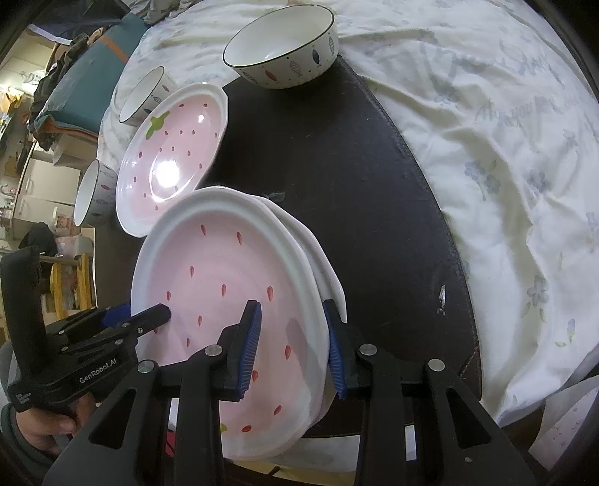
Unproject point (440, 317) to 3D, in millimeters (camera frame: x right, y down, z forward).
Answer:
(100, 46, 125)

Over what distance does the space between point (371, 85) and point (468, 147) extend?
0.103 m

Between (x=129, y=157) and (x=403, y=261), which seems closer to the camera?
(x=403, y=261)

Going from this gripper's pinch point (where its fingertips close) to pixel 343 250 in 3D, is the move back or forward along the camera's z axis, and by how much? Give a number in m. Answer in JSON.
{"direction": "forward", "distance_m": 0.030}

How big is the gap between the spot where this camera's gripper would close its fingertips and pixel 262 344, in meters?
0.039

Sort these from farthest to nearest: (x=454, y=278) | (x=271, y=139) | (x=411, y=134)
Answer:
(x=271, y=139) > (x=411, y=134) > (x=454, y=278)

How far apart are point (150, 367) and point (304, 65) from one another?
0.222 m

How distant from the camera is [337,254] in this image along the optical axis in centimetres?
16.1

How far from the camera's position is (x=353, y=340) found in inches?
3.38

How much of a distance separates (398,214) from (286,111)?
141 mm

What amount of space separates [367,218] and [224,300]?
4.76 inches

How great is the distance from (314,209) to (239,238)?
0.060 meters

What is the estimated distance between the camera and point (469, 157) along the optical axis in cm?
12.1

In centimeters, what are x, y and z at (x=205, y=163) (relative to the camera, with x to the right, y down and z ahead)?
(-8.8, -8.8, 21.7)

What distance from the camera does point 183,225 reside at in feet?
0.562

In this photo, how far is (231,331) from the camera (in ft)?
0.312

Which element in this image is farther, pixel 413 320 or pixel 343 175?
pixel 343 175

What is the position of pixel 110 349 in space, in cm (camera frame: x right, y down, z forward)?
(-11.9, 6.7, 10.7)

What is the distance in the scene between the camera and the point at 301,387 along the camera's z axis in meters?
0.103

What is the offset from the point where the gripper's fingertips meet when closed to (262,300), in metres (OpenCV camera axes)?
(-0.019, -0.003, 0.019)

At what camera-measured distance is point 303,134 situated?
183 mm

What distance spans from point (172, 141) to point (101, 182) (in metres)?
0.130

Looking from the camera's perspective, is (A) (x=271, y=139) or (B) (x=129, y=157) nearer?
(A) (x=271, y=139)

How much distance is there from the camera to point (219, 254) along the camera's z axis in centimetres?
16.7

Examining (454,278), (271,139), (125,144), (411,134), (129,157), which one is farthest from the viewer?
(125,144)

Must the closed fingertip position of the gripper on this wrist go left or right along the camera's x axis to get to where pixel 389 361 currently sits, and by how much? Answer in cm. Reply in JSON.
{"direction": "right", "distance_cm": 3.4}

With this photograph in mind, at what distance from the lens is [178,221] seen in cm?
17.1
